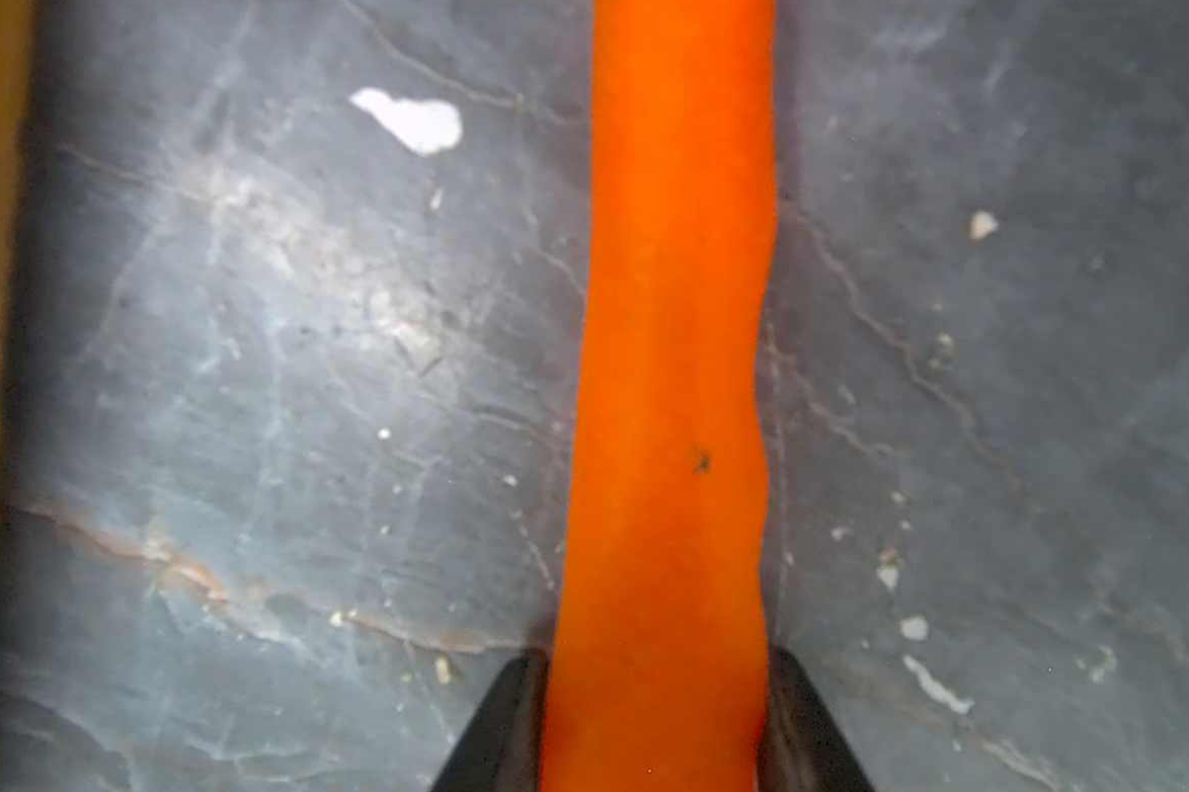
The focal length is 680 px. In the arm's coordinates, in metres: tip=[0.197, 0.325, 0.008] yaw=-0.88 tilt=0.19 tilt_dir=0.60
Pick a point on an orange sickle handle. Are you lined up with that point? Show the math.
Orange sickle handle: at (657, 694)
Where the gripper would land: (653, 691)
Gap right in the picture ≈ 0.001 m
Gap up in the picture ≈ 0.016 m
Picture right, in the arm's axes = (cos(yaw), sin(yaw)) = (cos(-0.88), sin(-0.88)) = (0.637, -0.771)
Picture up, in the arm's axes = (-sin(yaw), cos(yaw)) = (0.771, 0.637)
Move = gap right * picture right + gap up * picture up = 0.001 * (0.637, -0.771) + 0.016 * (0.771, 0.637) = (0.013, 0.009) m
Target = tip + move = (0.197, 0.325) + (0.013, 0.009) = (0.210, 0.334) m
Distance to move = sqrt(0.013^2 + 0.009^2) = 0.016 m
Lined up (within 0.02 m)? 0.016 < 0.02, so yes
